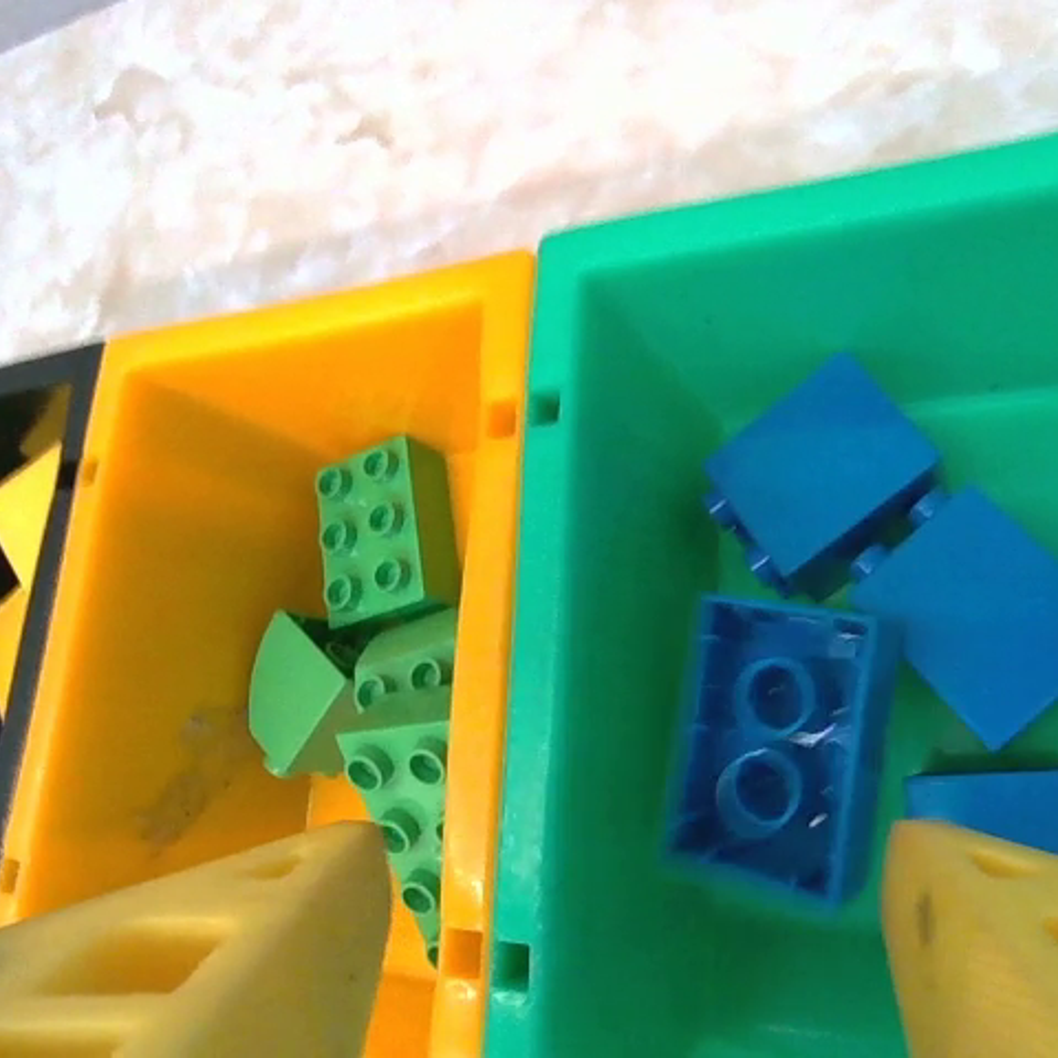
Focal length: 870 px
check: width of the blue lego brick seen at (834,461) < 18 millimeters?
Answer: no
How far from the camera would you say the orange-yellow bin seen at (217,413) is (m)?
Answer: approximately 0.219 meters
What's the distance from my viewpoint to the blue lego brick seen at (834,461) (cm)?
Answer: approximately 17.4 centimeters
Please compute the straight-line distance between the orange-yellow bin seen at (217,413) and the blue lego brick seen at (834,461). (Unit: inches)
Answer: approximately 6.0 inches
